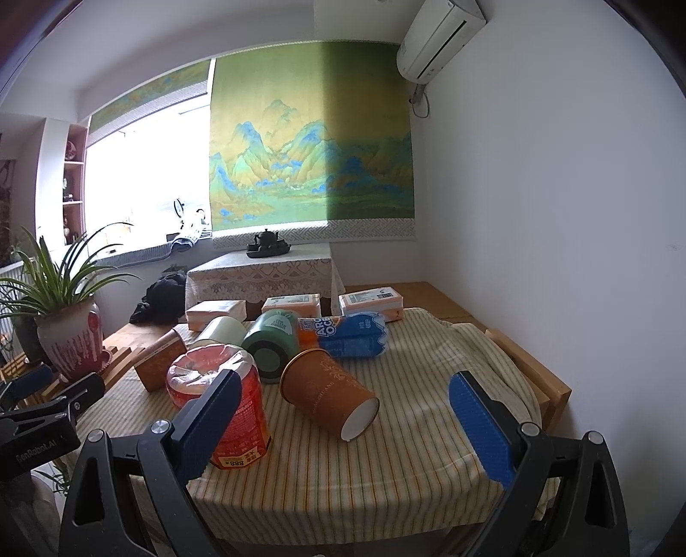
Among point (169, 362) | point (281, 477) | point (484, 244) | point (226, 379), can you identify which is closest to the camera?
point (226, 379)

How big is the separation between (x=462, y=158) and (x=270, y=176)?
1.241 meters

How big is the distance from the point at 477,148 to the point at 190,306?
1597mm

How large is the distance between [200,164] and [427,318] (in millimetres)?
2512

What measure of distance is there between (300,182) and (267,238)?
0.572 meters

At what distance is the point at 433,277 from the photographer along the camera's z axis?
5.908 ft

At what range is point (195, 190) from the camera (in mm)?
2108

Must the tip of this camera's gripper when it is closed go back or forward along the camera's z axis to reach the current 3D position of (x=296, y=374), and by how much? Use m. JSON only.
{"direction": "forward", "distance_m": 0.127}

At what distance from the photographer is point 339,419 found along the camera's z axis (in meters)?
0.218

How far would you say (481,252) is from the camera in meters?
1.168

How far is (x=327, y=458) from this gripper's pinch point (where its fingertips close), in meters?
0.145

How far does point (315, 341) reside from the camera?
358 mm

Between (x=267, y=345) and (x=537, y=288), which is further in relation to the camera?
(x=537, y=288)

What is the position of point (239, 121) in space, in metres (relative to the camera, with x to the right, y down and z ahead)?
(-0.756, -1.261, 1.492)

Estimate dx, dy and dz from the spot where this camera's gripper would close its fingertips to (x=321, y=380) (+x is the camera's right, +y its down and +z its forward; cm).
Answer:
(-2.3, 4.3, 11.6)

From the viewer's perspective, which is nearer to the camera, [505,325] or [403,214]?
[505,325]

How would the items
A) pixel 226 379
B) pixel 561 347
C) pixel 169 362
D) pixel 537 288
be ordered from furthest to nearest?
pixel 537 288 > pixel 561 347 > pixel 169 362 > pixel 226 379

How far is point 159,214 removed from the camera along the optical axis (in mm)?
2100

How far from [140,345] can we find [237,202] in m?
1.156

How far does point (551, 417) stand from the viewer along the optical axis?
27.4 cm

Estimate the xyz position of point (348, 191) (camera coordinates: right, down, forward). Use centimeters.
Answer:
(3.0, -72.5, 172.7)

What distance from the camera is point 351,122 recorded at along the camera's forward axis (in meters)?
1.565

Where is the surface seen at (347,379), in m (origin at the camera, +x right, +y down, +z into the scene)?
(0.003, 0.080, 0.248)

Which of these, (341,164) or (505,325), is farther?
(341,164)

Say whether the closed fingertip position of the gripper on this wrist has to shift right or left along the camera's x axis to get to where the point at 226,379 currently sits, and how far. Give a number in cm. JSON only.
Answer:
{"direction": "left", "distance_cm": 4.9}

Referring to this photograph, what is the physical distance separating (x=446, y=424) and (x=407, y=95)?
6.893ft

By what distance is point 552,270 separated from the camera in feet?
2.289
